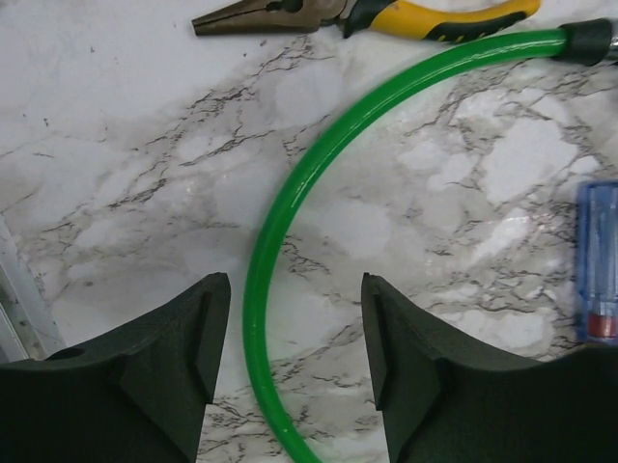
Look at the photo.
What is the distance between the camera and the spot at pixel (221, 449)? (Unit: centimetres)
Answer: ~21.8 centimetres
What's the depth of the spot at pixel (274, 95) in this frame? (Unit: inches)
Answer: ~7.2 inches
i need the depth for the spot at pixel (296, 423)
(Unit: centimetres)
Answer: ~22.2 centimetres
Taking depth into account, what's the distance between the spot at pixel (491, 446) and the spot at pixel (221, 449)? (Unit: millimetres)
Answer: ~208 millimetres
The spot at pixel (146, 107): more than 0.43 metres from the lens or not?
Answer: no
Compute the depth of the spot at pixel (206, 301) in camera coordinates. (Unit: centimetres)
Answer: ~11.4 centimetres
